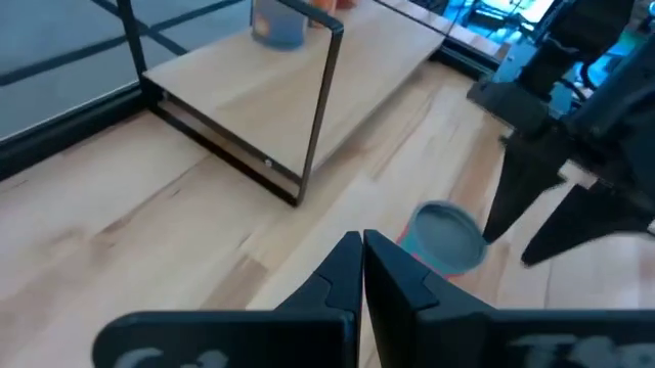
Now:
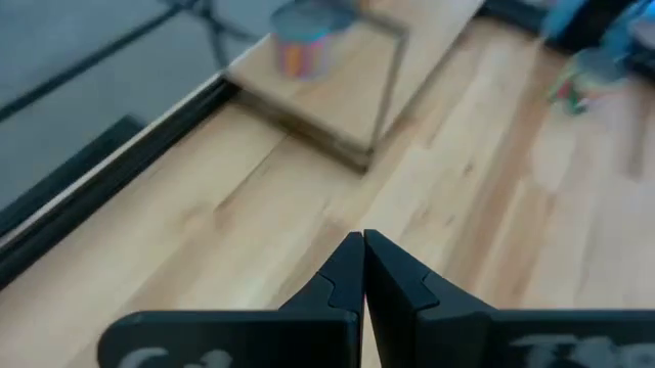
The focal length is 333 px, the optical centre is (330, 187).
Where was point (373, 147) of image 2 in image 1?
[306, 173]
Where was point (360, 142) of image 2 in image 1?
[293, 165]
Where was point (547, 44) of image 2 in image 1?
[500, 90]
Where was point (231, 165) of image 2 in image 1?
[132, 181]
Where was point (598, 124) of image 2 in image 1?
hidden
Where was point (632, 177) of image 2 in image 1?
hidden
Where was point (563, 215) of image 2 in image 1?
[519, 266]
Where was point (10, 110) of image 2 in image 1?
out of view
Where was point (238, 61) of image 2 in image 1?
[162, 63]
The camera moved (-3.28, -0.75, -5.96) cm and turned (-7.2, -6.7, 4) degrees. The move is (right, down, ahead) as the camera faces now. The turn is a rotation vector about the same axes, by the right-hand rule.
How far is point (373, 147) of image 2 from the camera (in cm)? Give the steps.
In image 1: (306, 173)
Lens distortion: small
Without the rotation = (306, 173) rotated by (7.2, 6.7, -4) degrees = (343, 131)
Shift in x = 343 − 373 = -30 px
Pixels from centre = 343 − 330 = 13 px
Depth = (focal length × move right − pixels from centre × move ahead) ÷ shift = (333 × (-3.28) − 13 × (-5.96)) ÷ (-30) = (-1092.24 − (-77.48)) ÷ (-30) = -1014.76 ÷ (-30) = 33.8 cm
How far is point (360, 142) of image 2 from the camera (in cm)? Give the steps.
In image 1: (293, 165)
Lens distortion: small
Without the rotation = (293, 165) rotated by (7.2, 6.7, -4) degrees = (329, 124)
Shift in x = 329 − 360 = -31 px
Pixels from centre = 329 − 330 = -1 px
Depth = (focal length × move right − pixels from centre × move ahead) ÷ shift = (333 × (-3.28) − (-1) × (-5.96)) ÷ (-31) = (-1092.24 − 5.96) ÷ (-31) = -1098.2 ÷ (-31) = 35.4 cm
